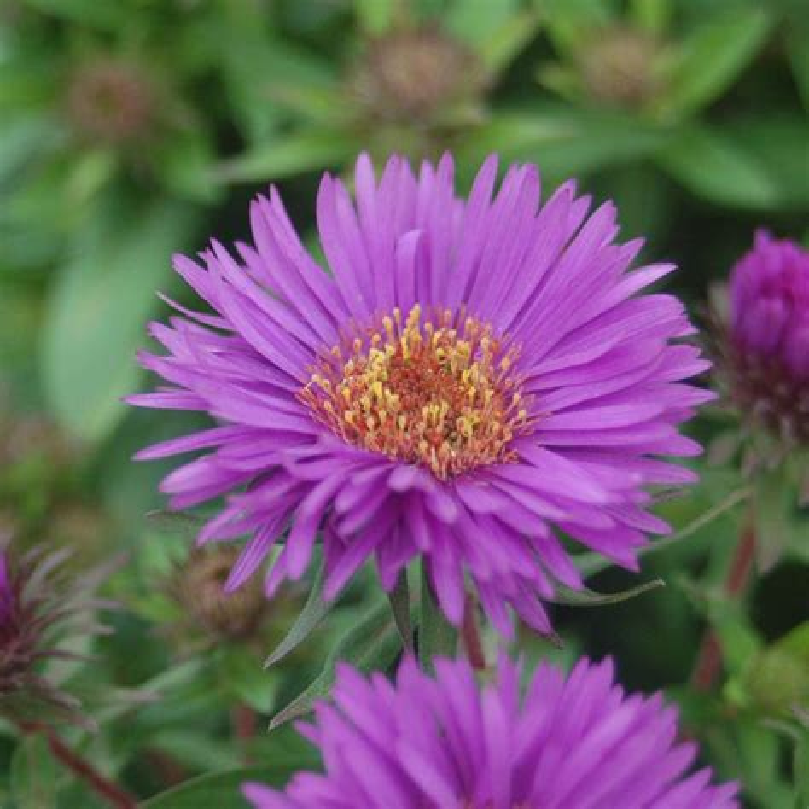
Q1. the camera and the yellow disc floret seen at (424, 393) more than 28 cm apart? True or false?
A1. False

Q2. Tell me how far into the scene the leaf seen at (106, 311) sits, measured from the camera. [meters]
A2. 0.228 m.

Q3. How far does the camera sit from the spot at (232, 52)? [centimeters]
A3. 22.0 cm.

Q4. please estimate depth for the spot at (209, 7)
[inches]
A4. I'd estimate 8.8 in.

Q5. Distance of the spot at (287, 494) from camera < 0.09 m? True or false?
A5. False

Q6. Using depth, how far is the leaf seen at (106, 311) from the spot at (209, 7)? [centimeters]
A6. About 3.4 cm.

